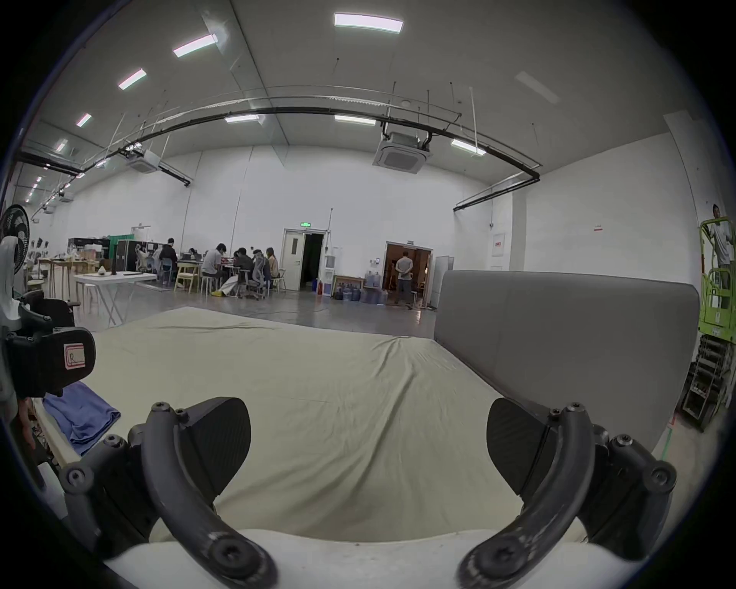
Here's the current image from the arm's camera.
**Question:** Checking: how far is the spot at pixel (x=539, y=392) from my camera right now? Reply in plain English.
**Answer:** Along the camera's viewing axis, the spot at pixel (x=539, y=392) is 52.8 cm out.

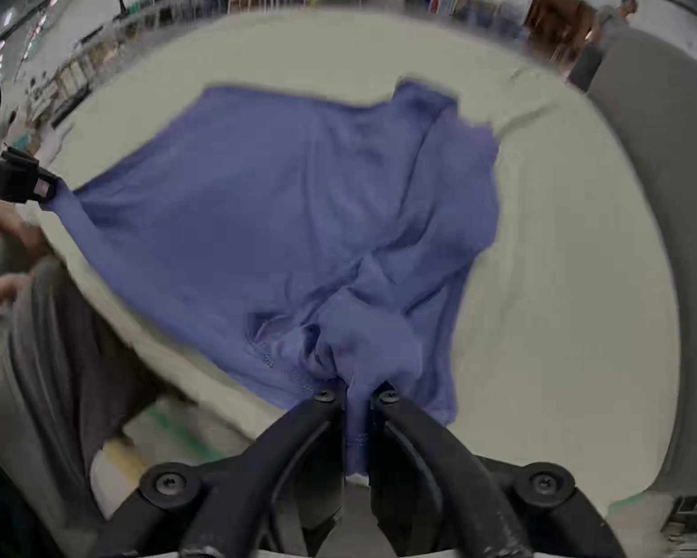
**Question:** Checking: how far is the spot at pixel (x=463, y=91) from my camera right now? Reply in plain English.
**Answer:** Along the camera's viewing axis, the spot at pixel (x=463, y=91) is 35.6 cm out.

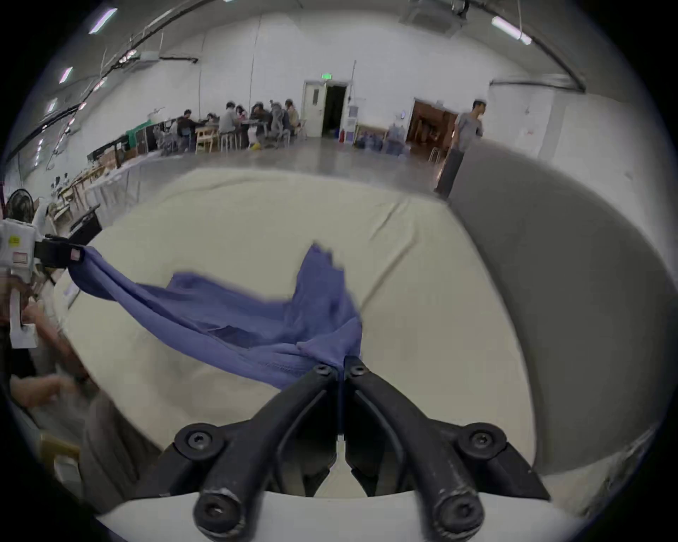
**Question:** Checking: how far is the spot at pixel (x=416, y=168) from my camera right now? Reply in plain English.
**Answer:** Along the camera's viewing axis, the spot at pixel (x=416, y=168) is 445.0 cm out.

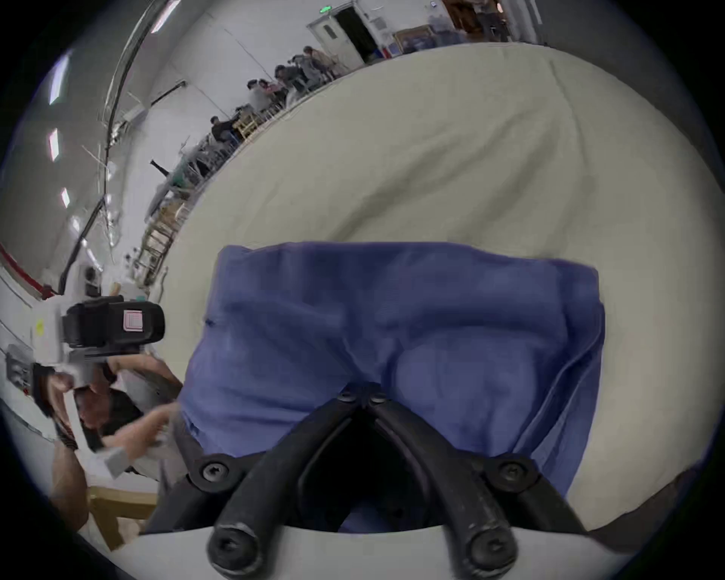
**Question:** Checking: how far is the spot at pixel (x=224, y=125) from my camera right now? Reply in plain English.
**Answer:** Along the camera's viewing axis, the spot at pixel (x=224, y=125) is 352.3 cm out.

